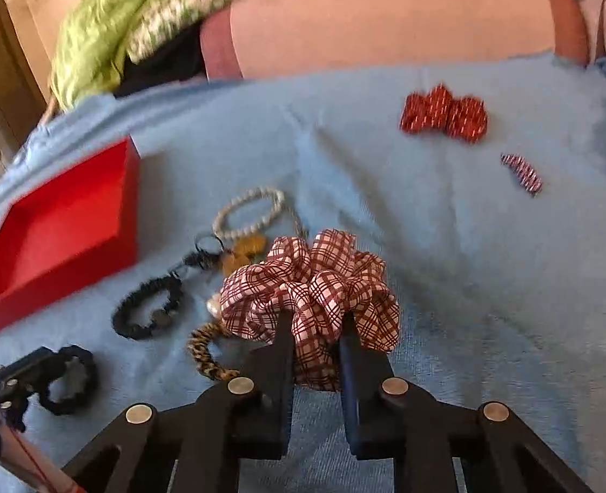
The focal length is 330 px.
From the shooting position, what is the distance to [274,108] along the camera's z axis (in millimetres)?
431

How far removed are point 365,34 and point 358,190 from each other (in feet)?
1.332

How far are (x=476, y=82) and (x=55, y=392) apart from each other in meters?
0.593

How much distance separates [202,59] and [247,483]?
2.504ft

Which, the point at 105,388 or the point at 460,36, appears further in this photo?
the point at 460,36

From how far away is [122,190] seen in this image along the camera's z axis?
0.294 meters

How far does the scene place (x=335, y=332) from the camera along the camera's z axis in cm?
10.4

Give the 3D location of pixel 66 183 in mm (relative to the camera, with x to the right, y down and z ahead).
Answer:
(-352, -89, 393)

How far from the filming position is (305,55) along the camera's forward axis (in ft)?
1.769

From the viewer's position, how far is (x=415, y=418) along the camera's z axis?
63 mm

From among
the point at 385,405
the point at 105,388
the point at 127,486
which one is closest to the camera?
the point at 127,486

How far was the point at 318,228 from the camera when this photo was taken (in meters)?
0.245

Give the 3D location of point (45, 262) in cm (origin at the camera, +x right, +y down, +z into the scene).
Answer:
(-29.4, 2.2, 29.3)

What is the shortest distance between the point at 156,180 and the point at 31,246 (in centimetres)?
20.1

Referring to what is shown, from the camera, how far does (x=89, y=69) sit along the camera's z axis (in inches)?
22.79

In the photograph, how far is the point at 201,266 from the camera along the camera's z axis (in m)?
0.242

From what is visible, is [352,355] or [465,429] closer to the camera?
[465,429]

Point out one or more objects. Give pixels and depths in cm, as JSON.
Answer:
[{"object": "plaid scrunchie", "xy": [312, 284], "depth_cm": 11.8}]
